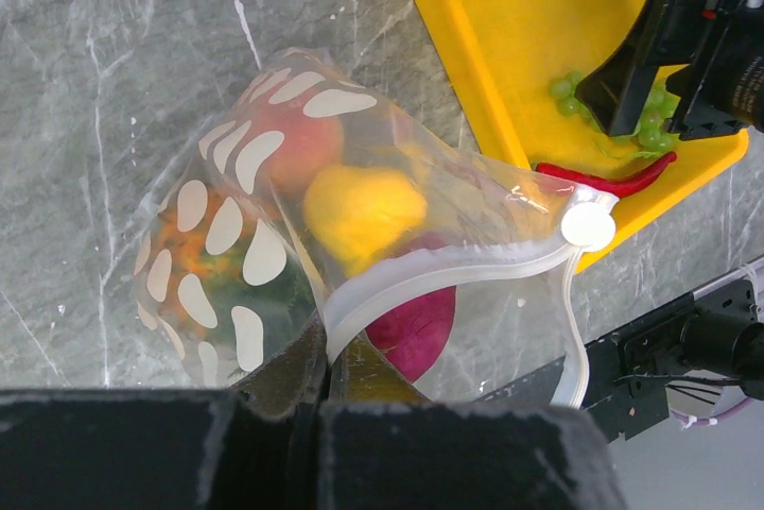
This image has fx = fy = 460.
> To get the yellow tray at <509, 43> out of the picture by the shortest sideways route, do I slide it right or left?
Right.
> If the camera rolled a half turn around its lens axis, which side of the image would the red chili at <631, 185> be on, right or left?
Left.
